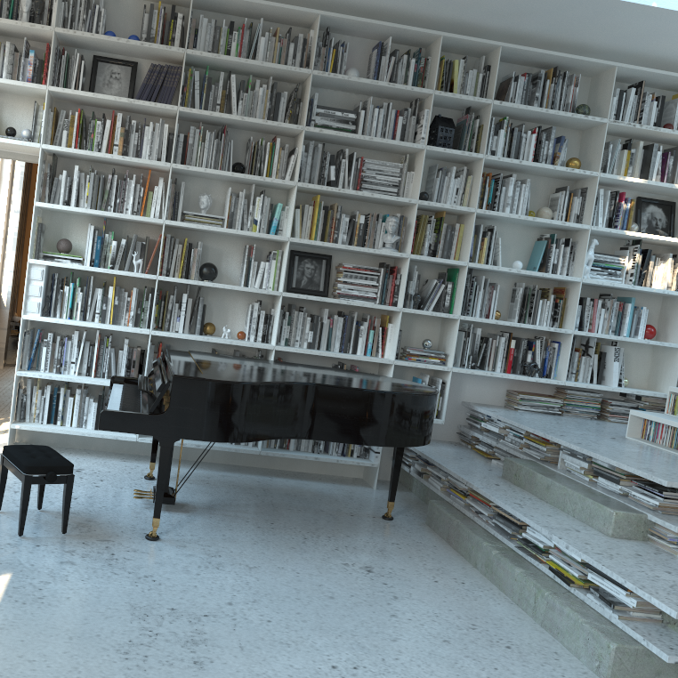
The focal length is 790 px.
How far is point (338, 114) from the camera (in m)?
5.429
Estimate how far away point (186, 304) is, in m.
5.454
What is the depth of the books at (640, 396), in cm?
583.1
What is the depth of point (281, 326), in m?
5.519
